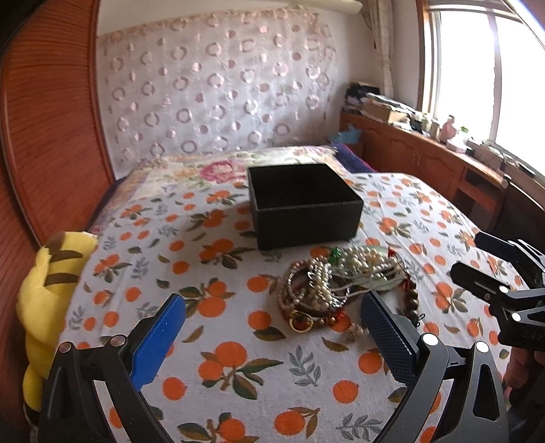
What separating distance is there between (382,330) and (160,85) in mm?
2224

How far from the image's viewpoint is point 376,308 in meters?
0.088

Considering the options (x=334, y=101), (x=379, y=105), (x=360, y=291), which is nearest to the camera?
(x=360, y=291)

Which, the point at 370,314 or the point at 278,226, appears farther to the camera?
the point at 278,226

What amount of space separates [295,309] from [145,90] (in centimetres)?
220.8

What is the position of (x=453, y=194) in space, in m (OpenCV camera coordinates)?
(1.141, -0.188, 1.019)

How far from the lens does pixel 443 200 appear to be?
0.374 metres

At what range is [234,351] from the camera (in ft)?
0.510

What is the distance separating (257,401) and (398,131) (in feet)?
5.990

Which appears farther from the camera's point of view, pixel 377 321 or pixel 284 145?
pixel 284 145

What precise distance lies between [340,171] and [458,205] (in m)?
0.866

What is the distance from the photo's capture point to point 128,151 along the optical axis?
1.752m

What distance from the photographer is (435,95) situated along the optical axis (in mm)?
1322

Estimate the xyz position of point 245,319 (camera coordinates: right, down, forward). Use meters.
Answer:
(-0.025, 0.088, 0.182)

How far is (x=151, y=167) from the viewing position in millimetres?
1166

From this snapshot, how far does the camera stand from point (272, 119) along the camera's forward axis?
2005 millimetres

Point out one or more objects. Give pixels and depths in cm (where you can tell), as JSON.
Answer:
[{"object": "yellow striped plush toy", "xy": [51, 293]}, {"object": "open black box", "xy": [302, 205]}, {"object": "patterned curtain", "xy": [217, 88], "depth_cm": 170.1}]

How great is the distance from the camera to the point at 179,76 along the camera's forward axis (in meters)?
1.533
